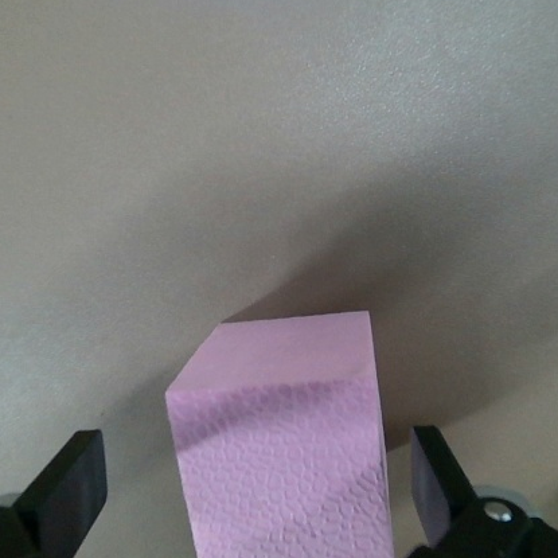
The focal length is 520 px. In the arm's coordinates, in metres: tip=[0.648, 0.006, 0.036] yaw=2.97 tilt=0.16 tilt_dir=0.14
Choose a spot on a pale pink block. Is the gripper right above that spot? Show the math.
Pale pink block: pixel (279, 460)
Where the gripper would land: (259, 434)
Offset right in the picture ≈ 0.010 m
Offset up in the picture ≈ 0.004 m
Picture right, in the arm's axes = (cos(yaw), sin(yaw)) = (cos(2.97), sin(2.97)) = (-0.985, 0.171)
Picture up, in the arm's axes = (-sin(yaw), cos(yaw)) = (-0.171, -0.985)
Move = offset right × picture right + offset up × picture up = 0.010 × (-0.985, 0.171) + 0.004 × (-0.171, -0.985) = (-0.011, -0.002) m
New position = tip + move = (0.648, 0.006) + (-0.011, -0.002) = (0.637, 0.004) m
Length of the move = √((-0.011)² + (-0.002)²) = 0.011 m
Lined up (within 0.02 m)? 0.011 < 0.02, so yes
